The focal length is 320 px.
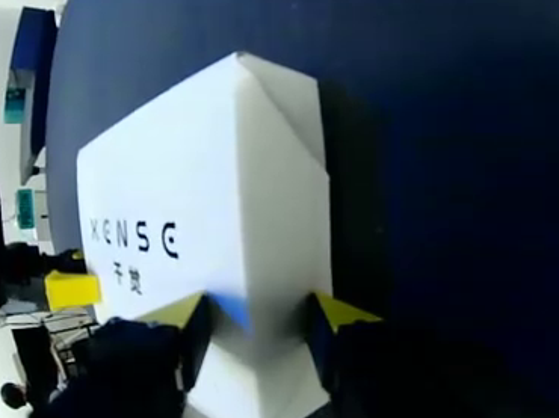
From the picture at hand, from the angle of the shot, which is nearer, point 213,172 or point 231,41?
point 213,172

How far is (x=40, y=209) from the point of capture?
2127 millimetres

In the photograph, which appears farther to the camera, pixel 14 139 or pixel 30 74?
pixel 14 139

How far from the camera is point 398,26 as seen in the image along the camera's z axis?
0.304ft

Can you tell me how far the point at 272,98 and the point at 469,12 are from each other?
7.4 cm

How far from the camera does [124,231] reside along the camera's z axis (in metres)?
0.148

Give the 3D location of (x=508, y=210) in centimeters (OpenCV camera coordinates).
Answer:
(7.0, 0.3, 7.8)

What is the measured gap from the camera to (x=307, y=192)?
0.344 ft

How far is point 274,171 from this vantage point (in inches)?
3.78

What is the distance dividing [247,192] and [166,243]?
0.049 metres

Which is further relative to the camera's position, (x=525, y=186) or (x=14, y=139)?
(x=14, y=139)

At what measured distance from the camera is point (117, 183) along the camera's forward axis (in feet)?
0.491

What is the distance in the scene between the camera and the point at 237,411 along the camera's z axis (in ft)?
0.340

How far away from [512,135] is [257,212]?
8.2 centimetres

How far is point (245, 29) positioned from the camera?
141mm

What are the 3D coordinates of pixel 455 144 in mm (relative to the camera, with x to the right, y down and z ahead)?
(56, -19, 88)

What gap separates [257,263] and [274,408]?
59mm

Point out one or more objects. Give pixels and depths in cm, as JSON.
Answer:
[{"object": "box", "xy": [203, 178], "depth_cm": 10.0}]
